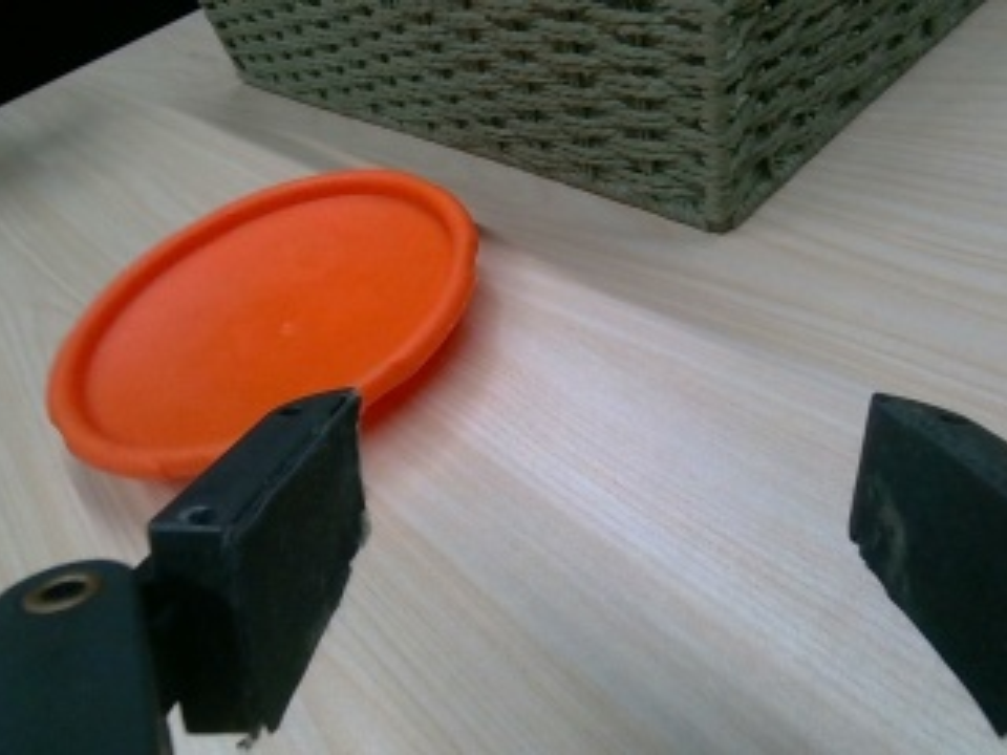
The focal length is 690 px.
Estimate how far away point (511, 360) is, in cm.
21.5
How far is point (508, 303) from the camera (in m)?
0.233
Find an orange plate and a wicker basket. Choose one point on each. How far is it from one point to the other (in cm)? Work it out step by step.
Orange plate: pixel (297, 300), depth ≈ 25.3 cm
Wicker basket: pixel (659, 102), depth ≈ 21.5 cm
Offset across the image ≈ 14.0 cm
Depth offset = 25.3 − 21.5 = 3.8 cm
Distance = √(offset across the image² + depth offset²) = √(14.0² + 3.8²) = 14.5 cm
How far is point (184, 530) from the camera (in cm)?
6.3
